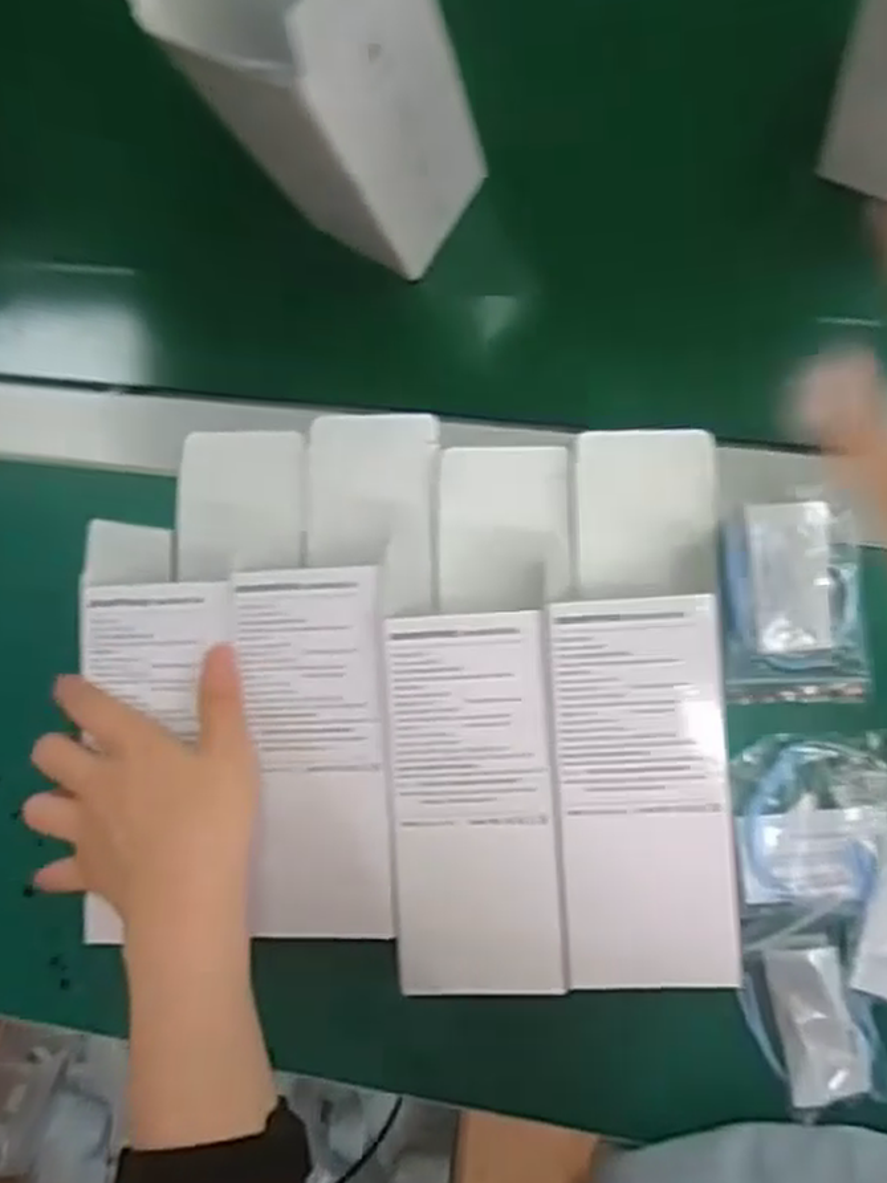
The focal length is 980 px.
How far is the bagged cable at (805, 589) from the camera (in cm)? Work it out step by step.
Edge pixels: (795, 498), (795, 703)
Real span ≈ 9.7 cm
Apparent span = 703 − 498 = 205 px
Depth = focal length × real span ÷ apparent span = 980 × 9.7 ÷ 205 = 46.4 cm
